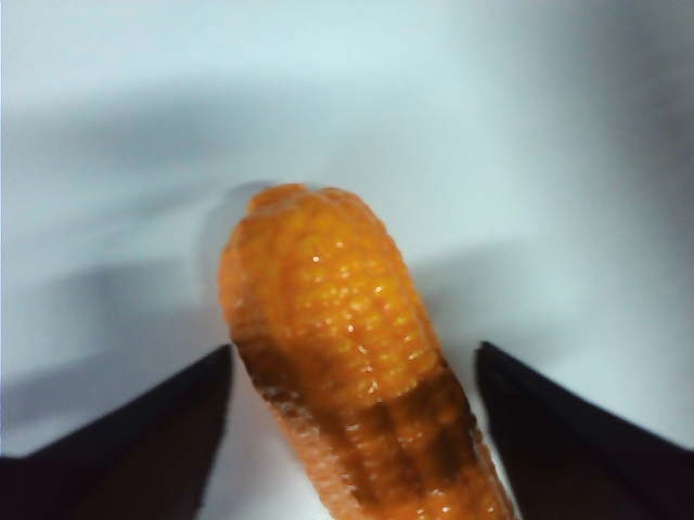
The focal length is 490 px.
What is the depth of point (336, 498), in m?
0.11
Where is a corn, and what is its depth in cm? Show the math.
Pixel: (333, 336)
Opposite edges: (272, 408), (434, 332)
Size in the image = √((434 − 272)² + (408 − 332)²) = 179 px
Physical size ≈ 4.2 cm
Distance from the camera = focal length × physical size ÷ size in the image = 490 × 4.2 ÷ 179 = 11.5 cm
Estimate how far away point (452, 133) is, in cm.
18.1
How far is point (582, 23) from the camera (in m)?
0.20
